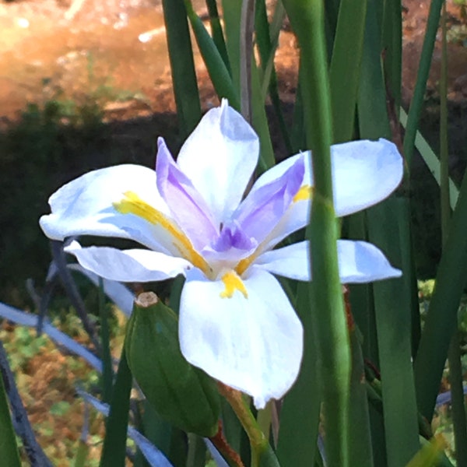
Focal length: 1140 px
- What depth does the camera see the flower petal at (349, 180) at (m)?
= 0.225
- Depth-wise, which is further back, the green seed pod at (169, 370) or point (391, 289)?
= point (391, 289)
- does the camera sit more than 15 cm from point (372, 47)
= yes
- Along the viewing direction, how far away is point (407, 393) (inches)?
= 10.2
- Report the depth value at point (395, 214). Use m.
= 0.278
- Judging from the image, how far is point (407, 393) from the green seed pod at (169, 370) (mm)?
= 69
